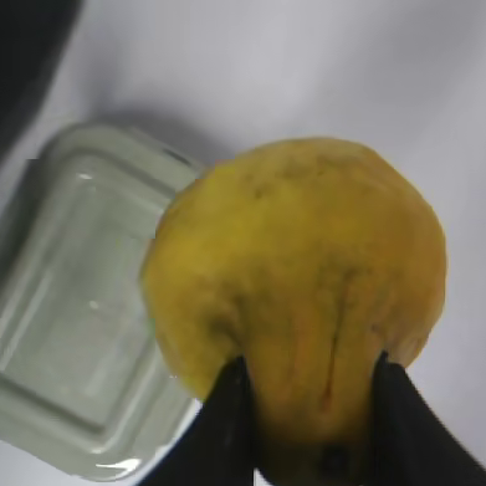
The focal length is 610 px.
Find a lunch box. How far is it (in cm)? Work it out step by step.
Pixel: (60, 354)
Opposite edges: (30, 453), (172, 149)
Size in pixels = sqrt((172 - 30)^2 + (453 - 149)^2) = 336 px
Physical size: about 14.7 cm
Depth = focal length * physical size / size in pixels = 610 * 14.7 / 336 = 26.7 cm
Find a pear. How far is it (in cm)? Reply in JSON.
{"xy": [296, 305], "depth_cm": 11.0}
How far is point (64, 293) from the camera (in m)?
0.262
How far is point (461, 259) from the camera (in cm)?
32.3
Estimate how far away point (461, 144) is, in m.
0.319
